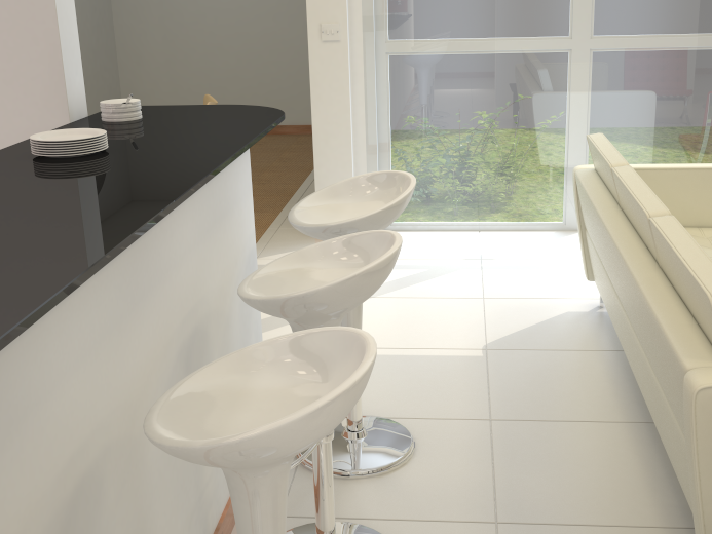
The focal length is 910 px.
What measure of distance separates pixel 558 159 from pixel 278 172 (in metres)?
3.08

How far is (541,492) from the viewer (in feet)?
10.0

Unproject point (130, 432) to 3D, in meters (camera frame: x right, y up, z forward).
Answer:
(-0.50, -0.37, 2.06)

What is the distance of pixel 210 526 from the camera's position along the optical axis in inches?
107

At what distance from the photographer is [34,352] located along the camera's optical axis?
1.60 meters

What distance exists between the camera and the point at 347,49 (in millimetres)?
5732

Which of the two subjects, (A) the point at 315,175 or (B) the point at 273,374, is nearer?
(B) the point at 273,374

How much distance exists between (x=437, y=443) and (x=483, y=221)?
295 centimetres

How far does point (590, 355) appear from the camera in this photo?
162 inches

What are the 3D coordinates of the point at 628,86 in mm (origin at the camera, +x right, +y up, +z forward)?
(1742, 1153, 5754)

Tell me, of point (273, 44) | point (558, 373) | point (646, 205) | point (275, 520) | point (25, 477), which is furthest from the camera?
point (273, 44)

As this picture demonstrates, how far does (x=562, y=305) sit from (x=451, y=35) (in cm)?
204

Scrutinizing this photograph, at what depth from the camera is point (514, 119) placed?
590 cm

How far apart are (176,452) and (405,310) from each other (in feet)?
10.6

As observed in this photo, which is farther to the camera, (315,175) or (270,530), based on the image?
(315,175)

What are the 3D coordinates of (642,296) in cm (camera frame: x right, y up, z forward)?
(87, -9, 275)

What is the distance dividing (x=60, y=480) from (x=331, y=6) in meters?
4.46

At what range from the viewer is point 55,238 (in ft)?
5.75

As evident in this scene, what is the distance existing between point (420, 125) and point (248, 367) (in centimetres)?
429

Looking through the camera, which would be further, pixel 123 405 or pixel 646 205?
pixel 646 205

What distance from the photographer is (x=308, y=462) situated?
10.7 ft

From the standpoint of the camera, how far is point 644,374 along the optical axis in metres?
3.11

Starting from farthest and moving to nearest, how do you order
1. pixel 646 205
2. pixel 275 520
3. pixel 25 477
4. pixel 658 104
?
pixel 658 104
pixel 646 205
pixel 275 520
pixel 25 477
